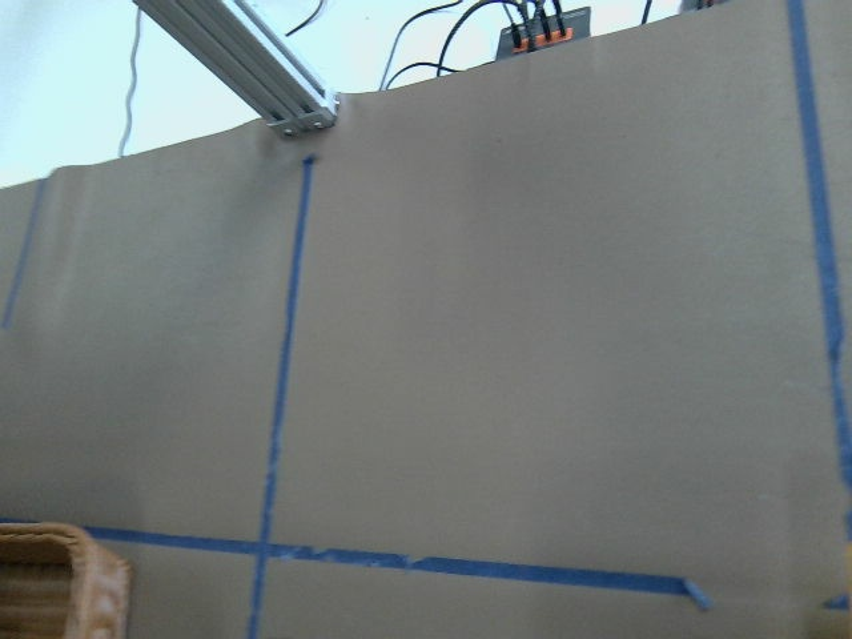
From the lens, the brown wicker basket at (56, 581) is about fifty-five centimetres away.
